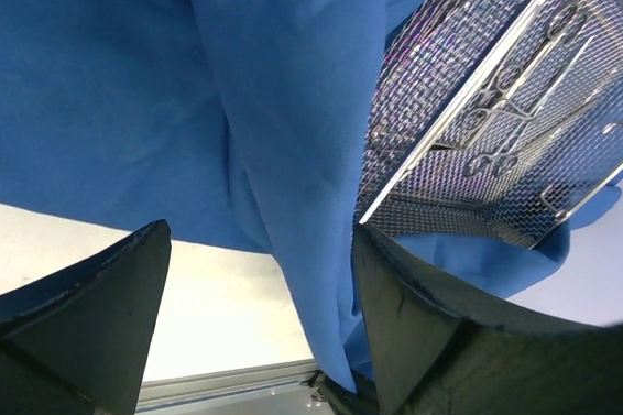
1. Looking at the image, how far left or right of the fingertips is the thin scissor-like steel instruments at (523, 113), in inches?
Right 9.0 in
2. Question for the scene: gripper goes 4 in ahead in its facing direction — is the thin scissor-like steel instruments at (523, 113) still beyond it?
Yes
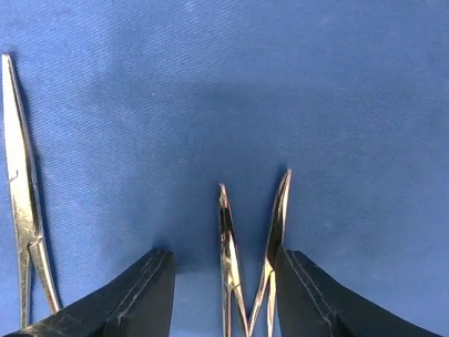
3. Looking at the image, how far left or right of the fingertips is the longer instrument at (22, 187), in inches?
Left 2.2 in
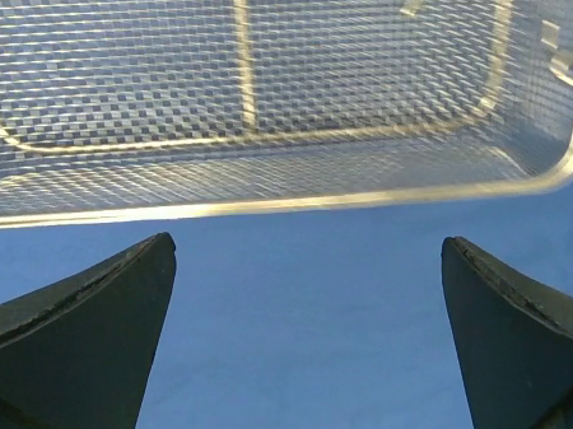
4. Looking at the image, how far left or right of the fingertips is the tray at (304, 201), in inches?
Left 0.3 in
